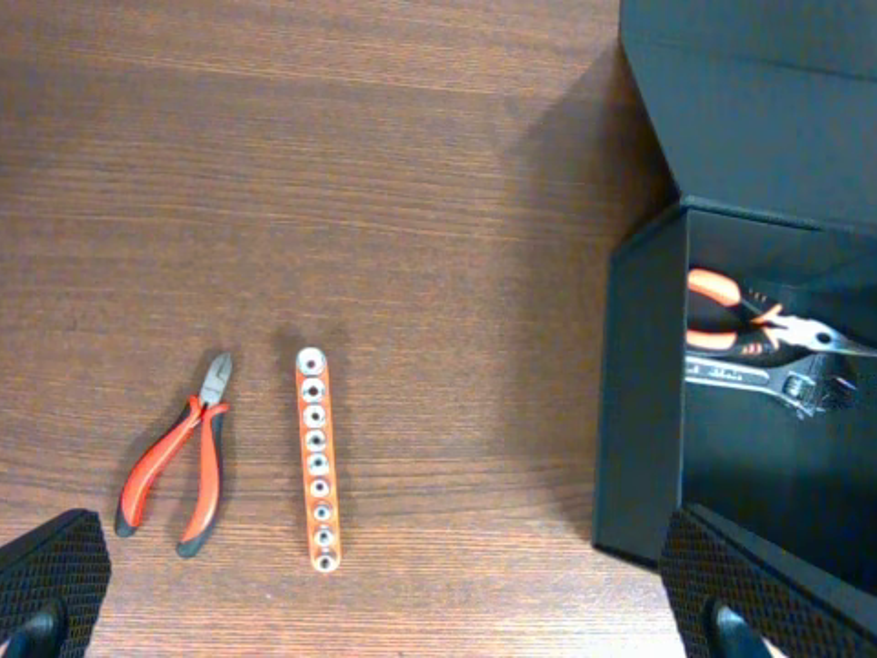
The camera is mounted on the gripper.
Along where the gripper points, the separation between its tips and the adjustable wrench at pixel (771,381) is 9.5 inches.
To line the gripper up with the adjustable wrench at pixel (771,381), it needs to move 9.2 inches to the right.
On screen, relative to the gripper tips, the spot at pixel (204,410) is higher.
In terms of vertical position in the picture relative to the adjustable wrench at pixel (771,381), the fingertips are further down.
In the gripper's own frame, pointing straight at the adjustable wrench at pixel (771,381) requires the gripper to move down.
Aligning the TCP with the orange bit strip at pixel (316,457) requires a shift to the left.
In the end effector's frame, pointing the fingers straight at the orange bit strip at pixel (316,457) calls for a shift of 1.5 inches to the left and 5.2 inches down.
